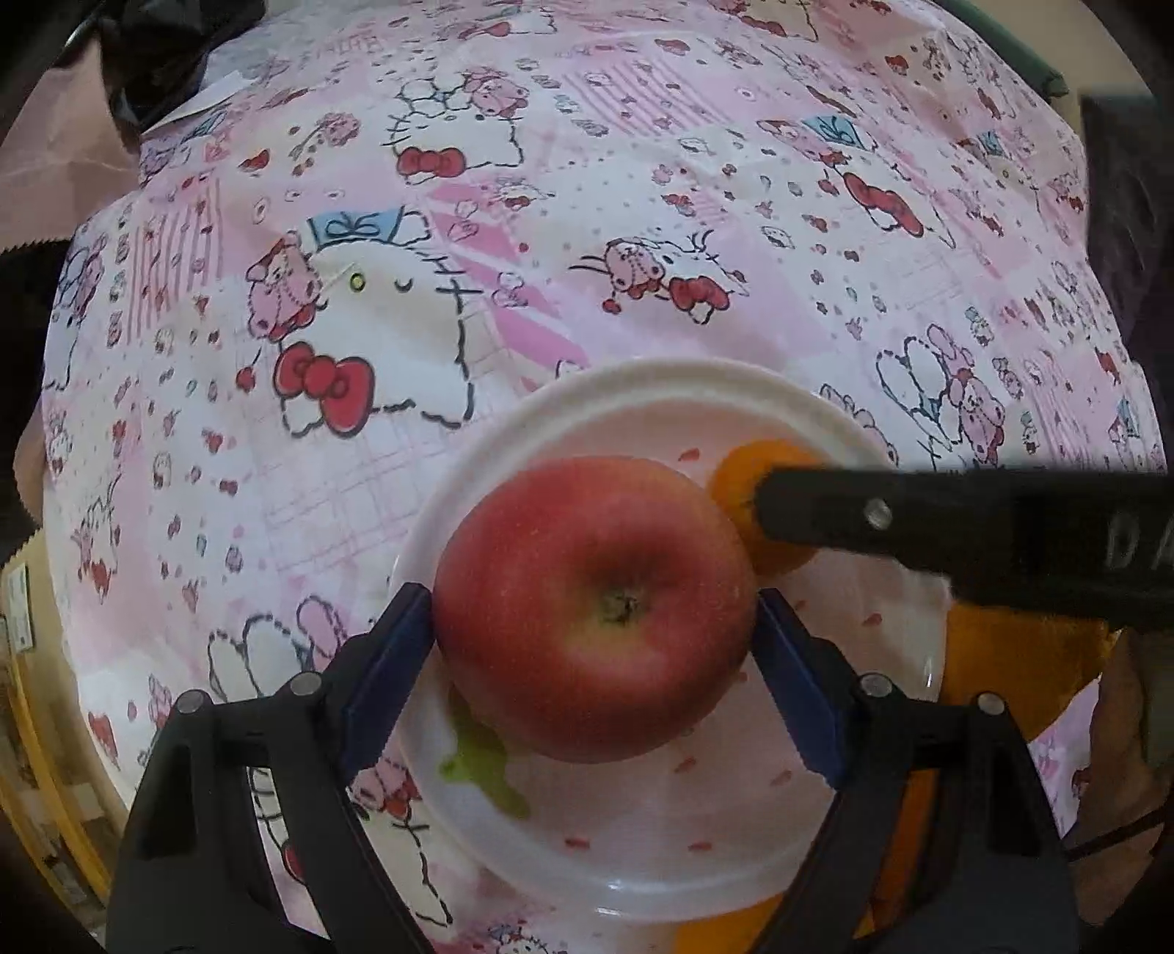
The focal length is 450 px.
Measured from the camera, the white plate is 12.5 cm away.
